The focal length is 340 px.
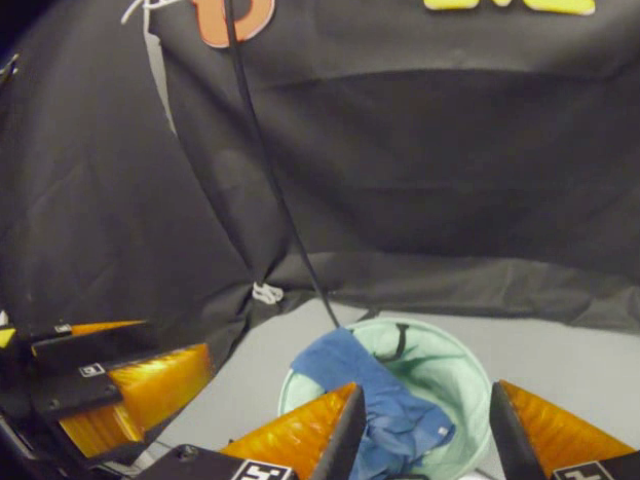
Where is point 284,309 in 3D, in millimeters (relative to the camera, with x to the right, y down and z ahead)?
(-135, 270, 1130)

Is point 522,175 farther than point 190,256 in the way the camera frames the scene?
No

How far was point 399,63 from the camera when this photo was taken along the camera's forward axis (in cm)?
57.9

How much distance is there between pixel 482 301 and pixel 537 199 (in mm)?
426

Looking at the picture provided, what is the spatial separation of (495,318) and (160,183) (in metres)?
1.174

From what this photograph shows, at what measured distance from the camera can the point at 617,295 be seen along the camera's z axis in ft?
2.374

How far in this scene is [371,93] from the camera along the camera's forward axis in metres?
0.646

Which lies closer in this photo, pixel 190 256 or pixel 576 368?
pixel 576 368

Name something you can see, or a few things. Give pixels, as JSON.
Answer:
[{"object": "hamper", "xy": [441, 367]}]

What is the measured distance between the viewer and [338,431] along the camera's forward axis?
0.104 meters

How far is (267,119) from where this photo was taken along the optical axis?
2.604 ft

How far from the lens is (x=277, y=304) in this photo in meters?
1.128

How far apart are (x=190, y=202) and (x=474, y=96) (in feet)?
2.769

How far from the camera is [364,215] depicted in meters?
0.895

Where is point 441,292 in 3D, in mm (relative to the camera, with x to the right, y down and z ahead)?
(375, 187, 963)

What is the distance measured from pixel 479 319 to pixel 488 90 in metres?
0.789

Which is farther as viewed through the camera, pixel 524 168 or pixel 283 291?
pixel 283 291

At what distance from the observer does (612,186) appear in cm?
53.8
